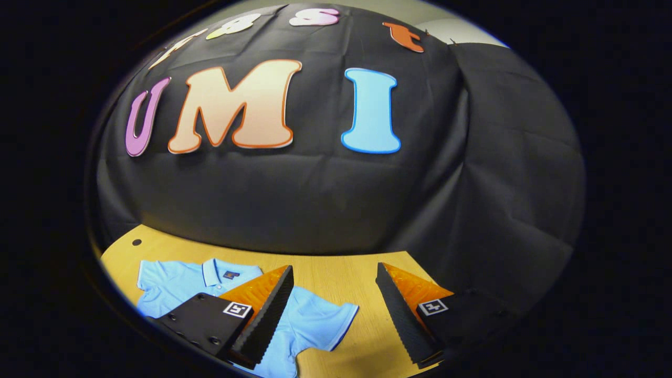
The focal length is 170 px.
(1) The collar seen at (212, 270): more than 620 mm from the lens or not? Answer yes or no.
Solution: no
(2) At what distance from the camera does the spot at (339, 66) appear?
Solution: 340 mm
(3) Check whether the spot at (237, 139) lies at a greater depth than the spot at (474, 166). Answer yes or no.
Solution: no
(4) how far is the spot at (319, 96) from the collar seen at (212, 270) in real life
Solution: 562 mm
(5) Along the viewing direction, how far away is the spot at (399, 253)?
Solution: 483 mm
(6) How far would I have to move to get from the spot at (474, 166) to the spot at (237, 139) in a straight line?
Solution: 773 mm
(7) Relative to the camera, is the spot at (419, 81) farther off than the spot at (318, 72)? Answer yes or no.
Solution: yes
